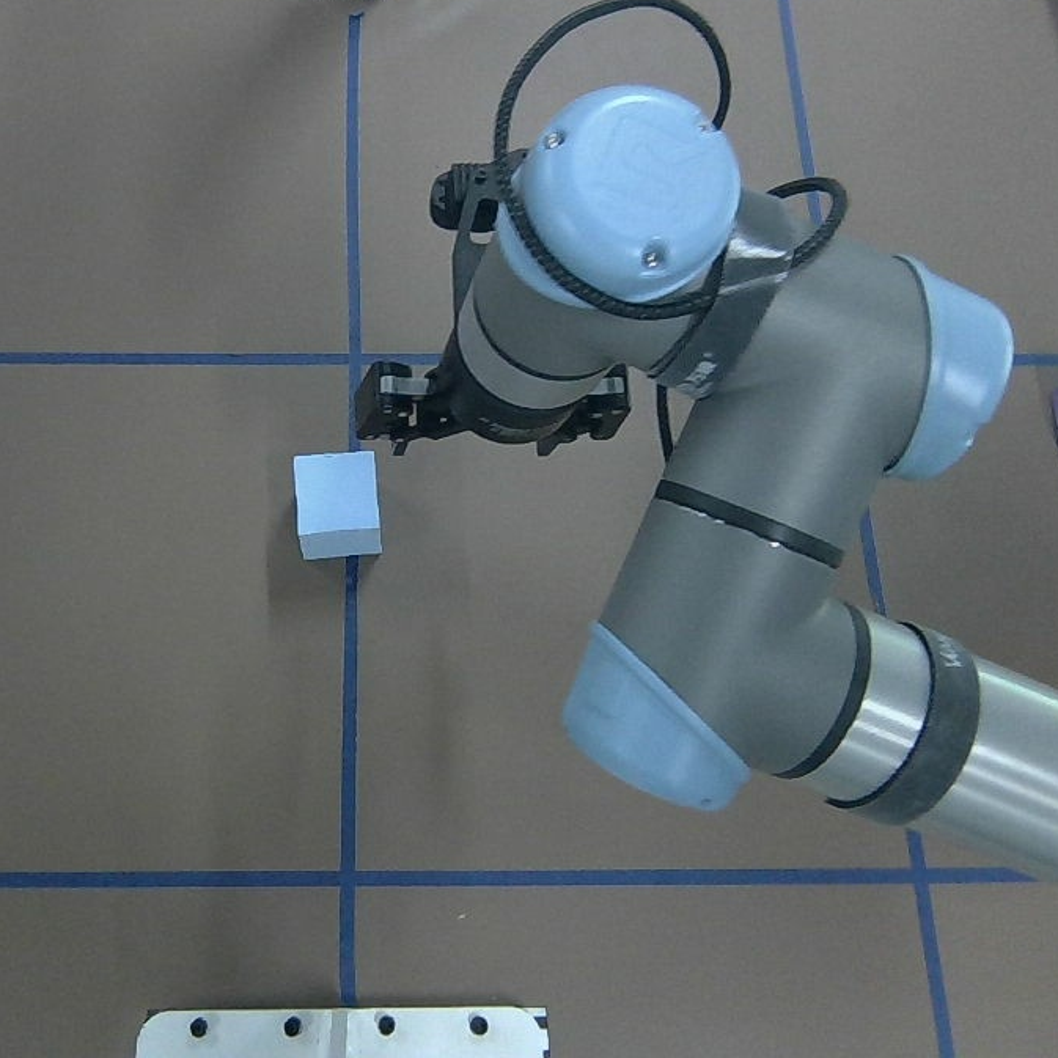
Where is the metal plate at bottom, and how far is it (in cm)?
(161, 1032), 70.9 cm
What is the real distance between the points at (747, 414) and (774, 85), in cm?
72.4
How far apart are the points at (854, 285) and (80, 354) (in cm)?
65.2
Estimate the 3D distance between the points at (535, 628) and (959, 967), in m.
0.360
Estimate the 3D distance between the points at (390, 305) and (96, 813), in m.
0.459
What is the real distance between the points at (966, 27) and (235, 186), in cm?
69.9
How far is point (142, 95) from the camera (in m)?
0.988
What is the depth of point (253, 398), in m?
0.887
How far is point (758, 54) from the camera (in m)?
1.020
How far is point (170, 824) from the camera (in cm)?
76.7
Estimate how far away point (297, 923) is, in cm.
74.6
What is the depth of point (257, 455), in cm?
86.4
